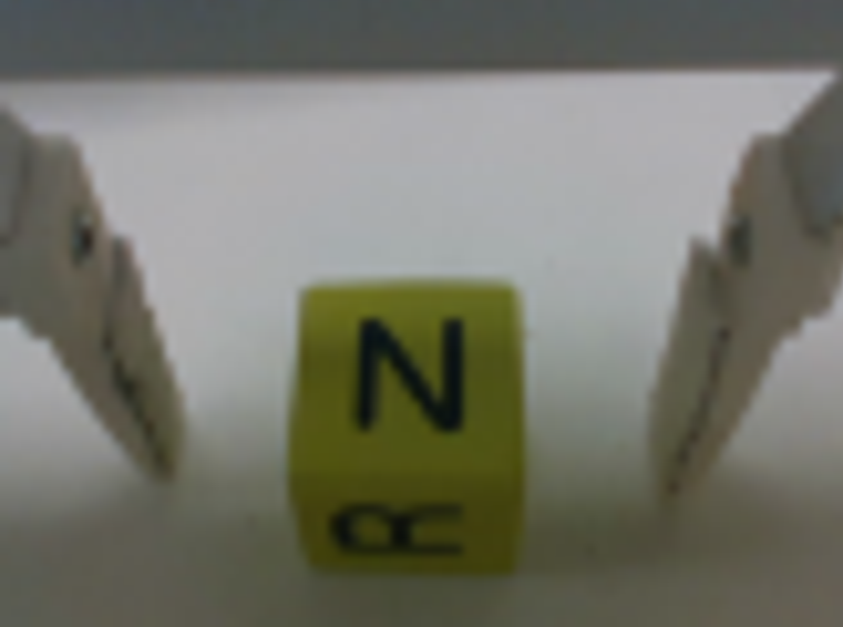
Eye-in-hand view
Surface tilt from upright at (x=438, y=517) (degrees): 1
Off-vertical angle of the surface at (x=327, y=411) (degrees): 88
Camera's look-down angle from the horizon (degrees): 52
